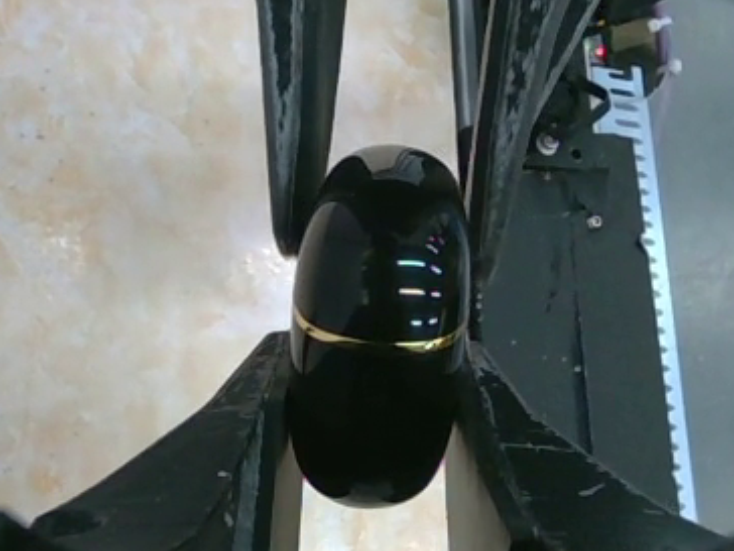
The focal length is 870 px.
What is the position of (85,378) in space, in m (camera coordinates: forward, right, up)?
(0.393, -0.127, -0.046)

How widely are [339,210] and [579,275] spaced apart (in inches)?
15.98

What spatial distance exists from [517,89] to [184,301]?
0.318 metres

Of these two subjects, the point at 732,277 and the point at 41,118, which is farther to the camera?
the point at 732,277

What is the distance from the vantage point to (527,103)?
12.2 cm

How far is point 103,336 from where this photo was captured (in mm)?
400

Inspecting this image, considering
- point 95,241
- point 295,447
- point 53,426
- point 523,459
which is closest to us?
point 523,459

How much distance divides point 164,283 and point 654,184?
0.992ft

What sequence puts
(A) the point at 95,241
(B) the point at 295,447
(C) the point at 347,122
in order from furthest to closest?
(C) the point at 347,122, (A) the point at 95,241, (B) the point at 295,447

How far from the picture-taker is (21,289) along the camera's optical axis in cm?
39.3

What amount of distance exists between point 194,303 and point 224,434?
32.7 centimetres

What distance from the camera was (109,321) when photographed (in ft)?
1.323

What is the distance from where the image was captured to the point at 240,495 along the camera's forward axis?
0.084m

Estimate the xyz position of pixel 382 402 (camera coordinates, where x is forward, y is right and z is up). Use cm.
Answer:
(10.5, 0.2, -1.5)

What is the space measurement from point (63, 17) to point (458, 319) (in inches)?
15.13

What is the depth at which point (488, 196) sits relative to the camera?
127mm

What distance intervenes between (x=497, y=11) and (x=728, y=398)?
17.80 inches

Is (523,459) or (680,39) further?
(680,39)

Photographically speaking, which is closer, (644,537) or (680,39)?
(644,537)

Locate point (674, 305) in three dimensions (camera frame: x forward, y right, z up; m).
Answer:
(0.516, 0.182, -0.018)

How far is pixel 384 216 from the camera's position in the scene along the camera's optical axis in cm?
10.8

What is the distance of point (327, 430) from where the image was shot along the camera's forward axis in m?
0.107

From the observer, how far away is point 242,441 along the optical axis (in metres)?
0.097
